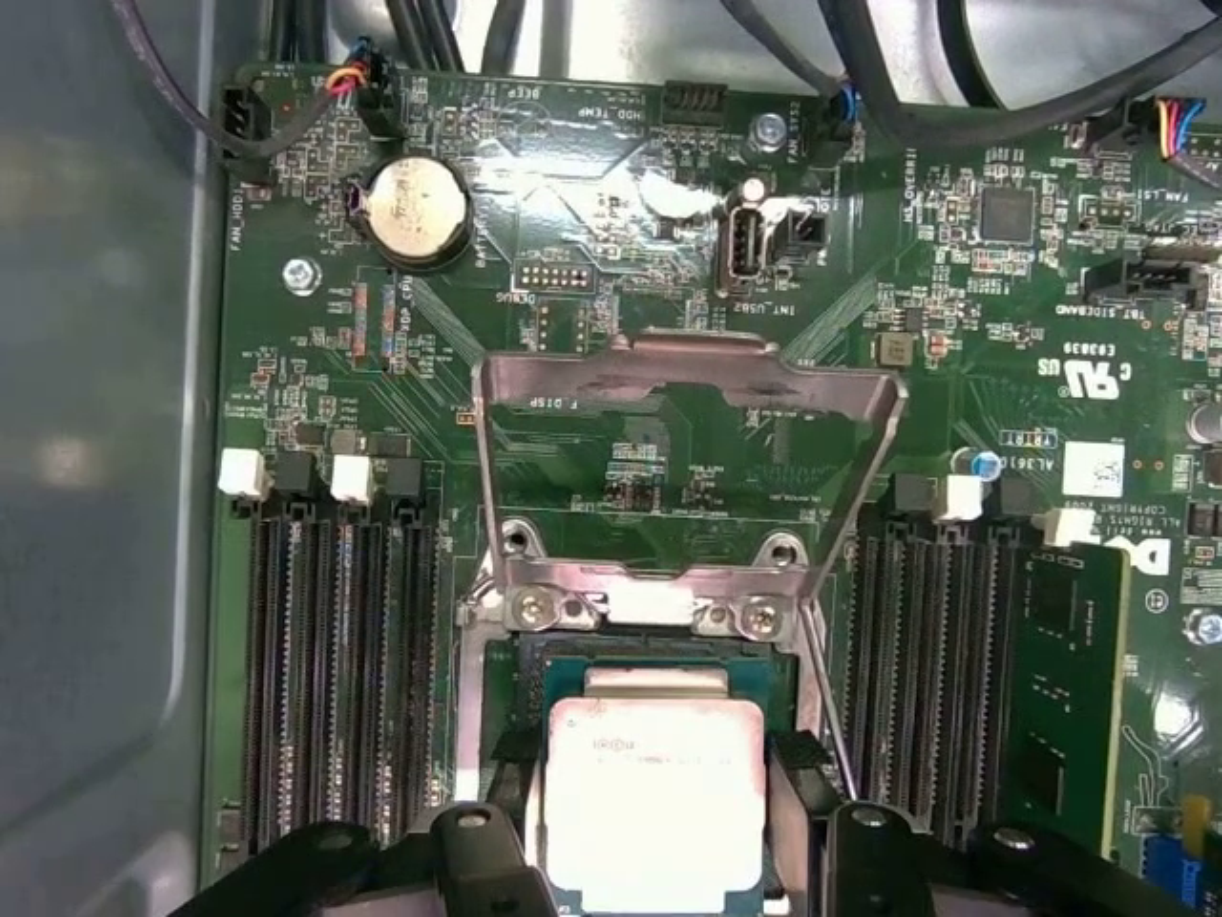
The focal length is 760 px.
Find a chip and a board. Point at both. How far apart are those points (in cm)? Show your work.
Chip: pixel (1007, 209), depth ≈ 16.0 cm
Board: pixel (944, 276), depth ≈ 16.0 cm
Difference in the image plane ≈ 2.0 cm
Depth difference = 16.0 - 16.0 = 0.0 cm
Straight-line distance = √(difference in the image plane² + depth difference²) = √(2.0² + 0.0²) = 2.0 cm
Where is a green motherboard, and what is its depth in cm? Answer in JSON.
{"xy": [990, 276], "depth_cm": 16.1}
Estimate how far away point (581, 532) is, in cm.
15.9
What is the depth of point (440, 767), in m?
0.158
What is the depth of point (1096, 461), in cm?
16.2
